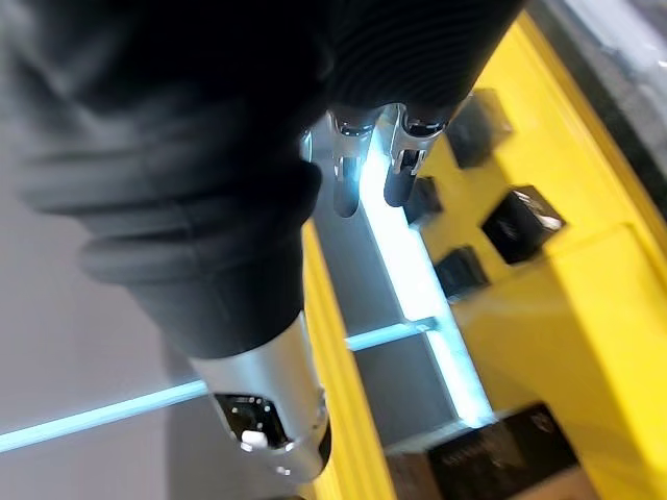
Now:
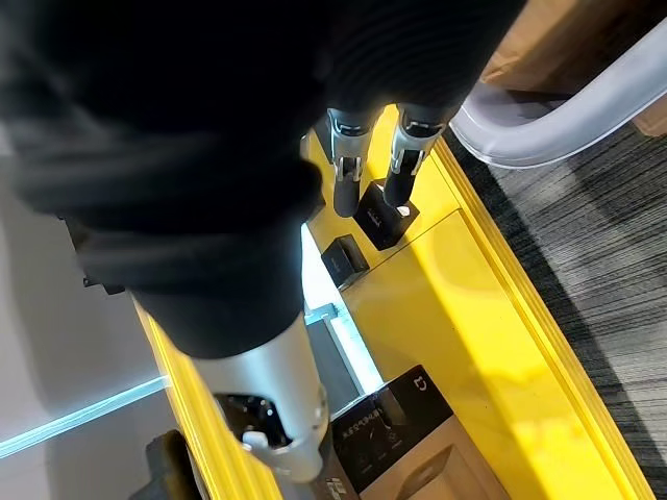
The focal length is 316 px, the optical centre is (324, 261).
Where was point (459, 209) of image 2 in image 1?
[627, 225]
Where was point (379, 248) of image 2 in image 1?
[510, 262]
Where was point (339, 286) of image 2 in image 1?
[449, 300]
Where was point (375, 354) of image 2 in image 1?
[484, 377]
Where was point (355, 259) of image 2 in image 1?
[474, 272]
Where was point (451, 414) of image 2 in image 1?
[577, 461]
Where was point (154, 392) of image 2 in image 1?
hidden
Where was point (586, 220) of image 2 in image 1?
out of view
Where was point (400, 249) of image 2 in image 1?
[535, 264]
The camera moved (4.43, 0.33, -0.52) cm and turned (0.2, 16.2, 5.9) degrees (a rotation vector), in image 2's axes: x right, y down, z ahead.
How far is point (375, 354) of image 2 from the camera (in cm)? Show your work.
In image 1: (484, 377)
Lens distortion: small
Without the rotation = (484, 377) rotated by (-0.2, -16.2, -5.9) degrees = (393, 356)
Shift in x = 393 − 375 = 18 px
Pixels from centre = 393 − 324 = 69 px
Depth = (focal length × move right − pixels from centre × move ahead) ÷ shift = (316 × 4.43 − 69 × (-0.52)) ÷ 18 = (1399.88 − (-35.88)) ÷ 18 = 1435.76 ÷ 18 = 79.8 cm
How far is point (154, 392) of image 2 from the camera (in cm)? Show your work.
In image 1: hidden, so can't triangulate
Depth by eye ≈ 88.3 cm
